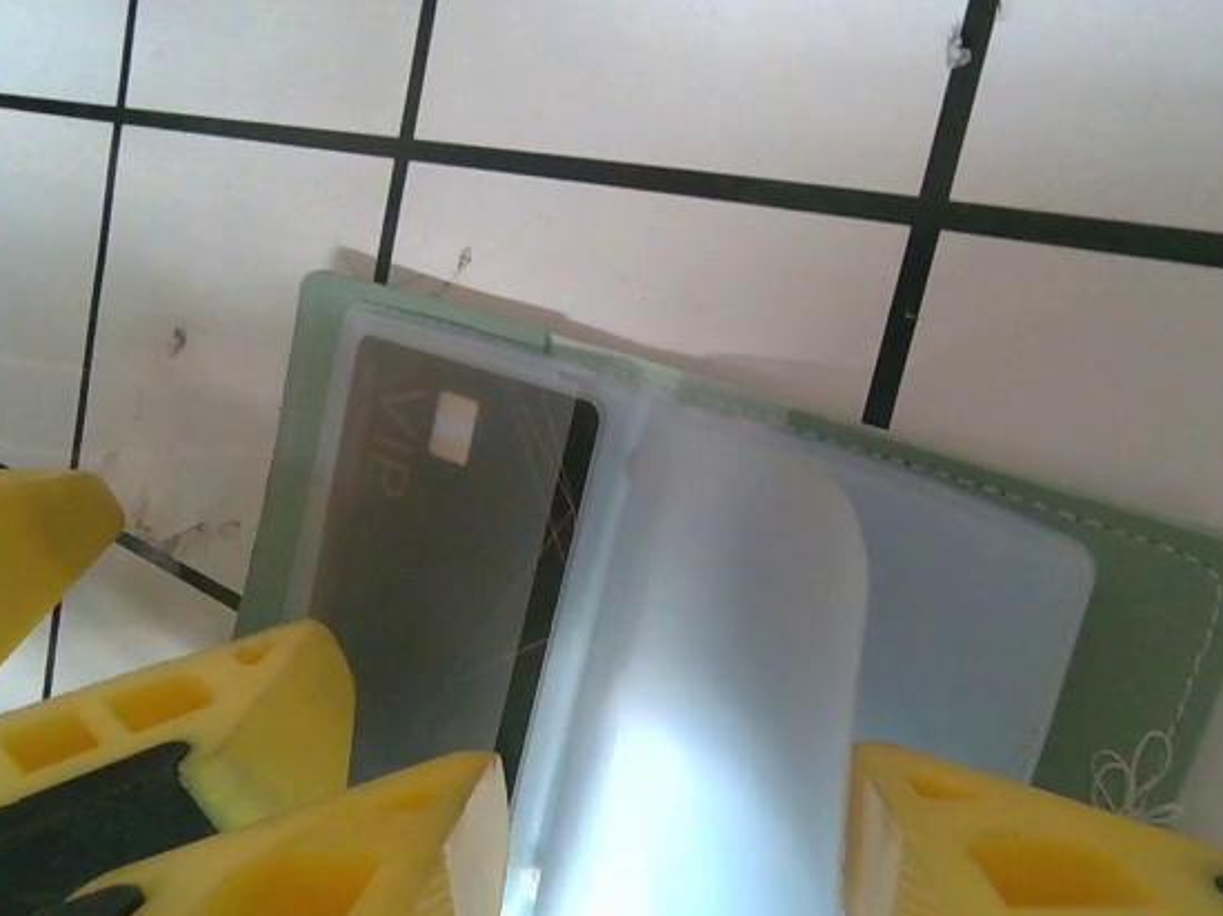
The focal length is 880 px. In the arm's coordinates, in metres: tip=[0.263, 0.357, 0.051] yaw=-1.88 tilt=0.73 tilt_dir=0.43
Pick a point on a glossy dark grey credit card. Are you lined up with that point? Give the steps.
Glossy dark grey credit card: at (459, 461)
Where the gripper would land, going straight down: (787, 727)
Offset right in the picture ≈ -0.055 m
Offset up in the picture ≈ 0.039 m
Picture right, in the arm's axes = (cos(yaw), sin(yaw)) = (cos(-1.88), sin(-1.88)) = (-0.304, -0.953)
Picture up, in the arm's axes = (-sin(yaw), cos(yaw)) = (0.953, -0.304)
Move = offset right * picture right + offset up * picture up = -0.055 * (-0.304, -0.953) + 0.039 * (0.953, -0.304) = (0.054, 0.041) m
New position = tip + move = (0.263, 0.357) + (0.054, 0.041) = (0.317, 0.398) m
Length of the move = sqrt(0.054^2 + 0.041^2) = 0.068 m
Lined up (within 0.02 m)? 0.068 >= 0.02, so no
